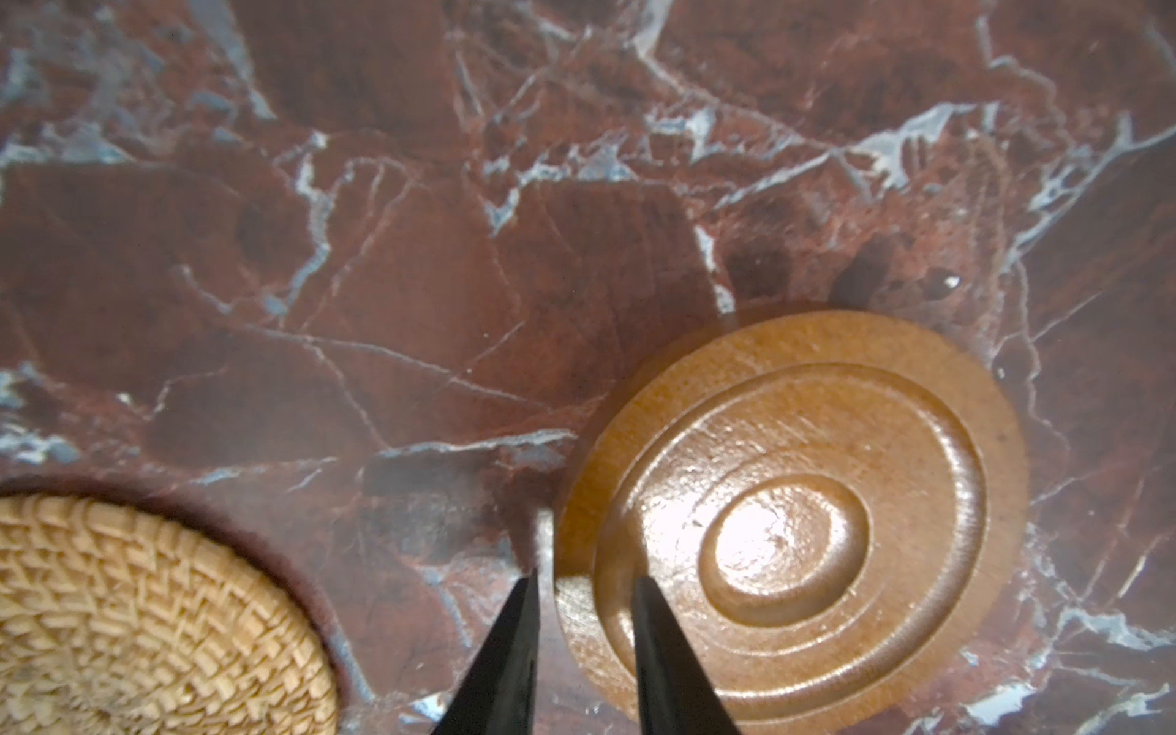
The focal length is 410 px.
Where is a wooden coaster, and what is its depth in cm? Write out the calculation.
Pixel: (806, 478)
Edges: (560, 515), (1023, 528)
Size in pixels = sqrt((1023 - 560)^2 + (528 - 515)^2) = 463 px
Real size ≈ 10.9 cm
Depth = focal length * real size / size in pixels = 410 * 10.9 / 463 = 9.7 cm
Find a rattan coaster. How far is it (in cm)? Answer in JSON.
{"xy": [153, 639], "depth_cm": 9.5}
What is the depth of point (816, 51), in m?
0.07
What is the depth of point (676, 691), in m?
0.06
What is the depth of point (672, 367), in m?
0.08
